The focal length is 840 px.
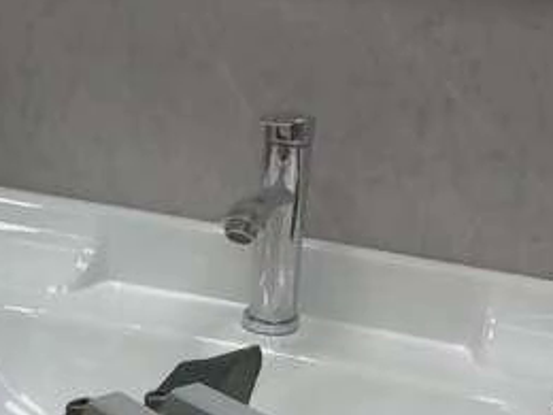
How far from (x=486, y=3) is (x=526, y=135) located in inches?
4.89

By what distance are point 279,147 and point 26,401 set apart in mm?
284

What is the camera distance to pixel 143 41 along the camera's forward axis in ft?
2.690

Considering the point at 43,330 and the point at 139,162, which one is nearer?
the point at 43,330

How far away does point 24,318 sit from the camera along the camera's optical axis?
742 mm

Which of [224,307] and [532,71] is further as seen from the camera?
[224,307]

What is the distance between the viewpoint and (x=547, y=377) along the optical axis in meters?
0.663

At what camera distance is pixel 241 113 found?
2.630 feet

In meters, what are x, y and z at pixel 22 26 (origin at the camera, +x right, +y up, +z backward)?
(-0.244, 0.178, -0.855)

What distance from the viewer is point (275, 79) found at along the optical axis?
0.787 m

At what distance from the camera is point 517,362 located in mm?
682

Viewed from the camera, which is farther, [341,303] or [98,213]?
[98,213]

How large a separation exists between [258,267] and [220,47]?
0.215 meters

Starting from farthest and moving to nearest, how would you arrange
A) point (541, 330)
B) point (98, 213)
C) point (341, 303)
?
point (98, 213)
point (341, 303)
point (541, 330)

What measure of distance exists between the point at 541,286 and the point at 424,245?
114 mm

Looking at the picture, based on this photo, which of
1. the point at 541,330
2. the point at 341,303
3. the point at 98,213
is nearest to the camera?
the point at 541,330

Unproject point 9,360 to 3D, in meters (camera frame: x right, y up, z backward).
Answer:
(-0.213, -0.124, -0.726)

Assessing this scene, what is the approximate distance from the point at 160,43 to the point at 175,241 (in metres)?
0.189

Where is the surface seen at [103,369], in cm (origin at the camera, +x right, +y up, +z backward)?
(-13.9, -13.2, -72.2)

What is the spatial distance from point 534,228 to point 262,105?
0.279 metres

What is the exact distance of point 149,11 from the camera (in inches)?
32.04

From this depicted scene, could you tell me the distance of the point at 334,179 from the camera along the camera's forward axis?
78.4 centimetres

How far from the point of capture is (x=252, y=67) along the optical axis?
0.792 m
